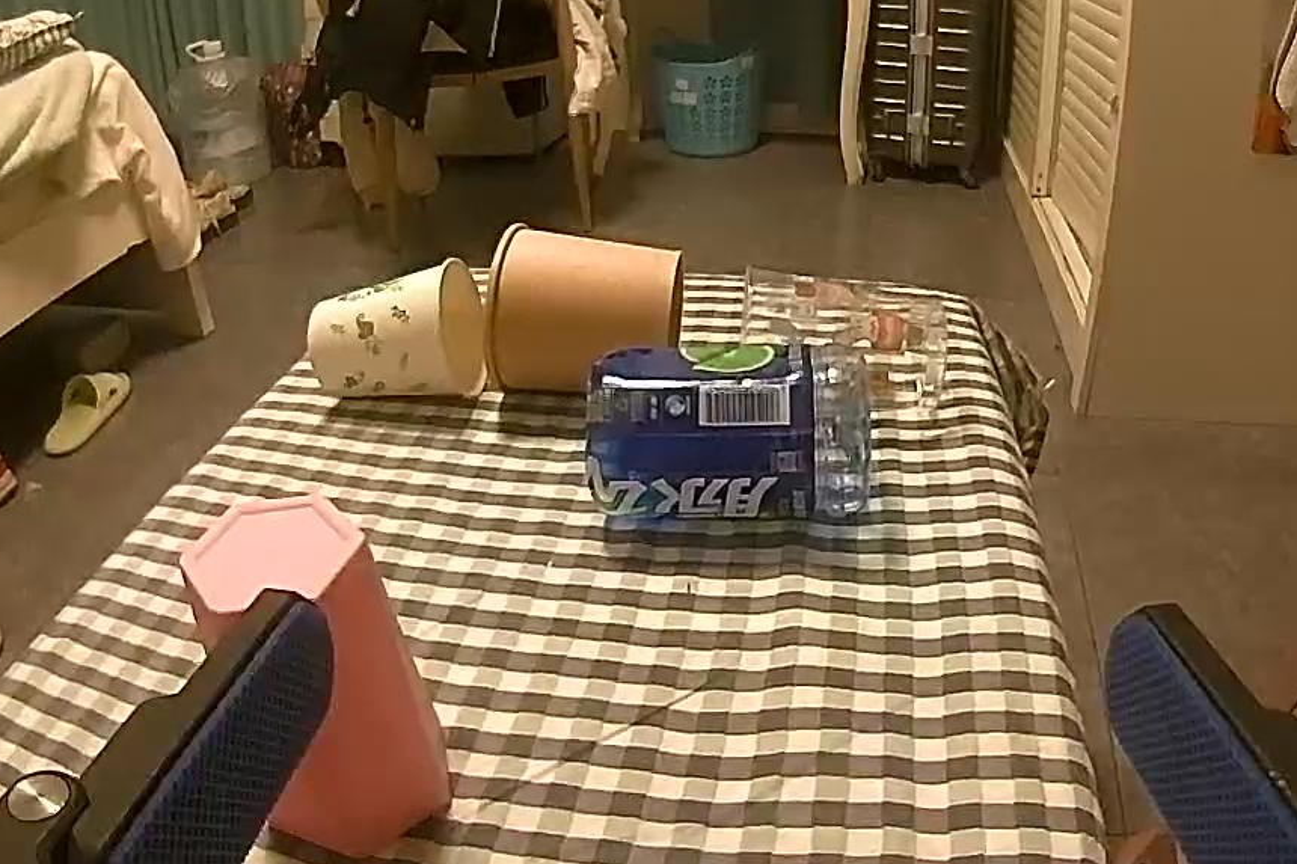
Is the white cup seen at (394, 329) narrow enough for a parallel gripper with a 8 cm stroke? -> yes
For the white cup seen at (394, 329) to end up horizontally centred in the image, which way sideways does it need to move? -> right
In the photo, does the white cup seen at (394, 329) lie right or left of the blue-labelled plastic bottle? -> left
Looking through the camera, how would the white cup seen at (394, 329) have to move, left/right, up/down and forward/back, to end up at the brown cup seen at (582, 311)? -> 9.6 cm right, 0.9 cm up, 0.2 cm back
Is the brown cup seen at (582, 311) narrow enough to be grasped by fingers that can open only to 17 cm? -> yes
